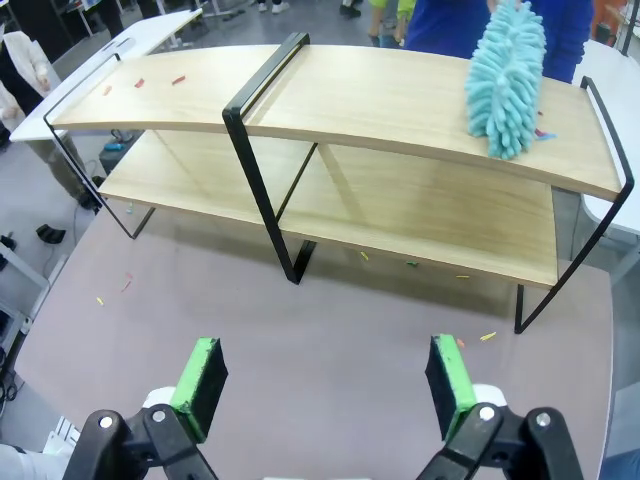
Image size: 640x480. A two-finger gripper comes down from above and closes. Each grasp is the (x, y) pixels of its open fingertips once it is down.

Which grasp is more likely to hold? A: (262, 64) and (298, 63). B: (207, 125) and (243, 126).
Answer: A

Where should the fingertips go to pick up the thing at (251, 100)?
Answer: [[249, 75], [294, 73]]

